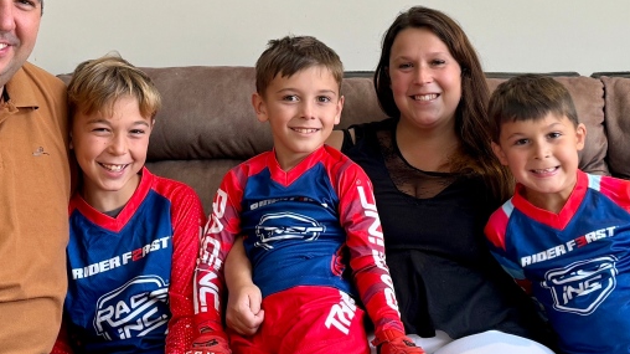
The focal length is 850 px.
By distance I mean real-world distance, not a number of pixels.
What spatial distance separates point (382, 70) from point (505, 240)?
509 millimetres

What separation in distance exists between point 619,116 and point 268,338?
1083 millimetres

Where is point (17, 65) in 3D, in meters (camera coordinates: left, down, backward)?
(0.53, -0.20, -1.48)

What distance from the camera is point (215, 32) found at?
2471 millimetres

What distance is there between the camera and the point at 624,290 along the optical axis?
5.69 feet

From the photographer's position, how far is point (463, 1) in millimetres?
2540

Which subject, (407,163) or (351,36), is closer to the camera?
(407,163)

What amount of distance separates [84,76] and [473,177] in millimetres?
855

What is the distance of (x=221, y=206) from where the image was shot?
185 cm

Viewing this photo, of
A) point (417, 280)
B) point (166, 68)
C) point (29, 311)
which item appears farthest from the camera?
point (166, 68)

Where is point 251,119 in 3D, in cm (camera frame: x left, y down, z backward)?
(16, -14, -215)

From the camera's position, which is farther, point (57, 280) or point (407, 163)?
point (407, 163)

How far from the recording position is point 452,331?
5.73ft

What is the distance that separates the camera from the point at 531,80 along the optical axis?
1815mm

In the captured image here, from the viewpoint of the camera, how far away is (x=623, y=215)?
1772 millimetres

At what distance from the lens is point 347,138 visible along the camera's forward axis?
6.54 feet

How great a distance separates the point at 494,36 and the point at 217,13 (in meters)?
0.81

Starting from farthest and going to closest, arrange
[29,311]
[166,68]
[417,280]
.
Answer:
[166,68] → [417,280] → [29,311]

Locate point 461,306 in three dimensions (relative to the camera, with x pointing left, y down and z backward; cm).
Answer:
(-29, 26, -178)

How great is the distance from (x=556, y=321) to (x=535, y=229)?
185 millimetres

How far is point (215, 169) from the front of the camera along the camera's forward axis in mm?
2177

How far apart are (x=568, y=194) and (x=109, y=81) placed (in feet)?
3.13

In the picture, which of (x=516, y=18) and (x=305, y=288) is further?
(x=516, y=18)
